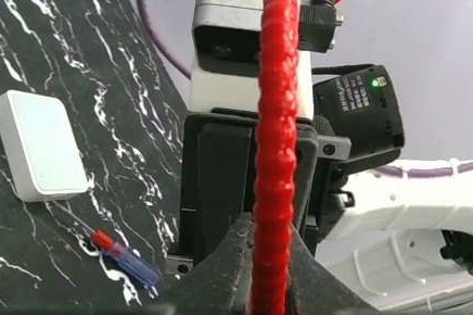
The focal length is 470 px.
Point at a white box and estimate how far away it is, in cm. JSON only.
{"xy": [33, 122], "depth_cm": 44.2}
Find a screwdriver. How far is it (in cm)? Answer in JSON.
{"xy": [136, 267], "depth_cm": 52.0}
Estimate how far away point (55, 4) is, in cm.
58.4
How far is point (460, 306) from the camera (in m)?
0.884
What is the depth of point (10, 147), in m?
0.426
